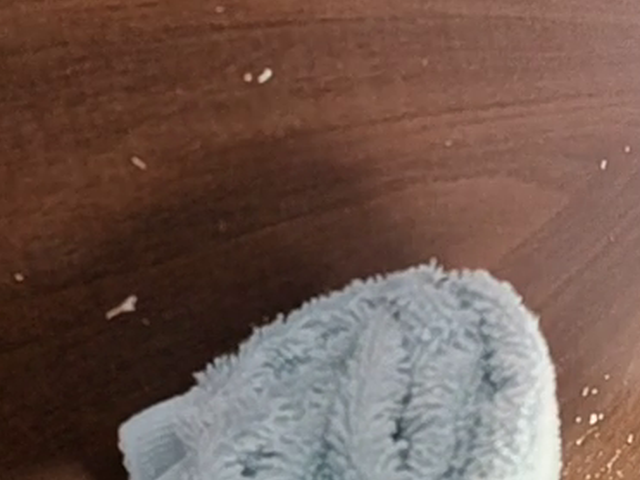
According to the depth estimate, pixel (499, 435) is 2.7 inches from the camera.
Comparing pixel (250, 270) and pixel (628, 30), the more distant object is pixel (628, 30).
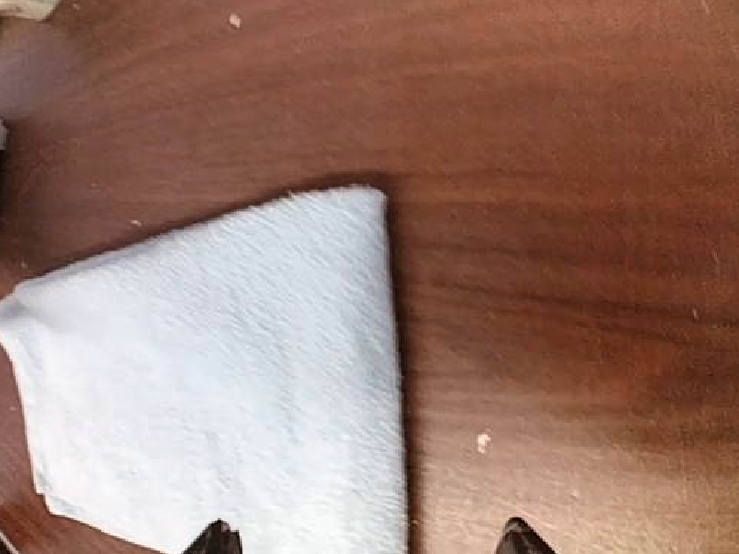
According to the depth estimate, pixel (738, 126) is 4.4 inches from the camera.
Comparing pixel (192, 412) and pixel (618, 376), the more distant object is pixel (192, 412).
